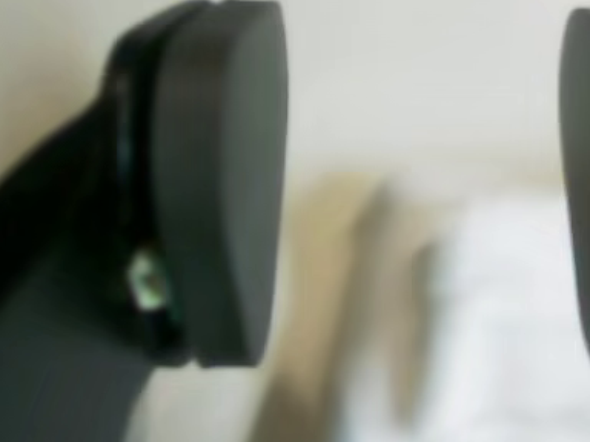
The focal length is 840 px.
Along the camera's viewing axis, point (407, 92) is 26 cm out.
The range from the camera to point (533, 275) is 23 cm.
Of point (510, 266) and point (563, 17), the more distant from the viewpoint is point (563, 17).
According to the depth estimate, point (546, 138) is 25 cm from the camera.
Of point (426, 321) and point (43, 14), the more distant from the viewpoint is point (43, 14).
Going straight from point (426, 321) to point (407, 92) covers 8 cm.
